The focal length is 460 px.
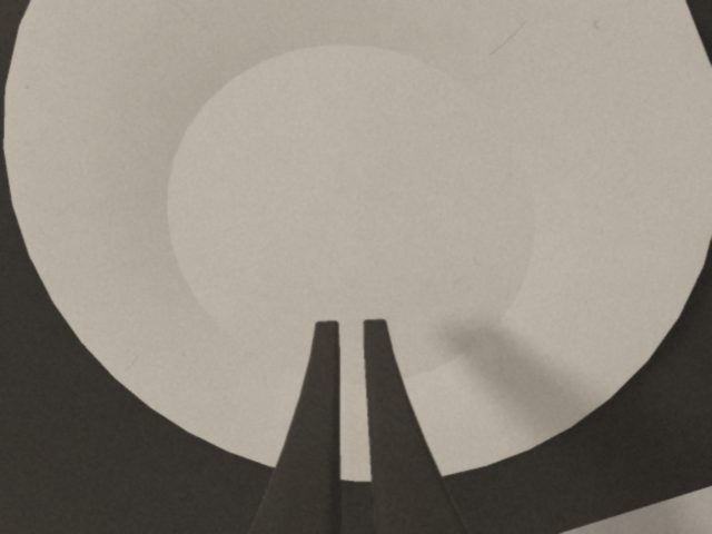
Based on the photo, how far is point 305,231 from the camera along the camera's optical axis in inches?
6.06

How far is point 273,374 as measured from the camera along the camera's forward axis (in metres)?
0.184

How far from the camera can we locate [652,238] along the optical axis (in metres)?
0.135

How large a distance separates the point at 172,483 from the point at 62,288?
0.125 m

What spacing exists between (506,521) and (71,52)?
0.834 feet

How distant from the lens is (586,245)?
0.141 meters

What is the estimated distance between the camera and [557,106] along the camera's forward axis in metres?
0.123

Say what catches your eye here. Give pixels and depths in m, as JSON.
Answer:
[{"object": "plate", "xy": [365, 203], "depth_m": 0.147}]

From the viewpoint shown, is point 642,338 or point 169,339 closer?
point 642,338

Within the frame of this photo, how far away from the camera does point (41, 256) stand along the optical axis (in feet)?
0.514

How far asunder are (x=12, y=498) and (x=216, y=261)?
0.693ft

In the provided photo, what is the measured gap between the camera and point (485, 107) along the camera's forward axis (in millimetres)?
130

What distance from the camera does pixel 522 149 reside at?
13.4cm

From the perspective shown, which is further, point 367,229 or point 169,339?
point 169,339

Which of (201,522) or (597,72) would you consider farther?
(201,522)

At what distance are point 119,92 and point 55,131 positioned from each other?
0.080ft

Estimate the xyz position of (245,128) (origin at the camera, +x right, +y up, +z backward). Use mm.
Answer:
(-33, 42, -139)

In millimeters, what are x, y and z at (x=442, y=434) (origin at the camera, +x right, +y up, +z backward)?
(34, -66, -183)
